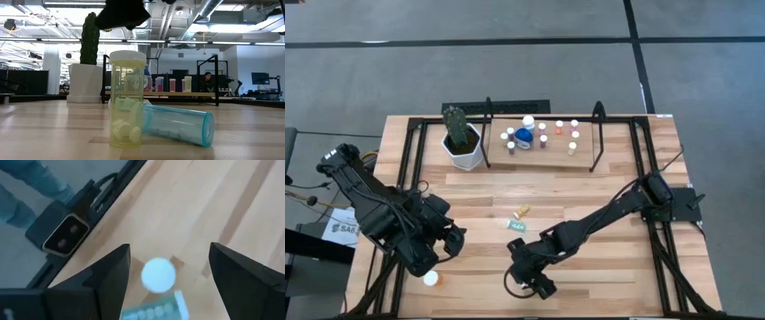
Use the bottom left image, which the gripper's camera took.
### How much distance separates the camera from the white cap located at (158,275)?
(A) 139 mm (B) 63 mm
A

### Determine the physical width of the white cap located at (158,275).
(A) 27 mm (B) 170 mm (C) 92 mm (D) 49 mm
A

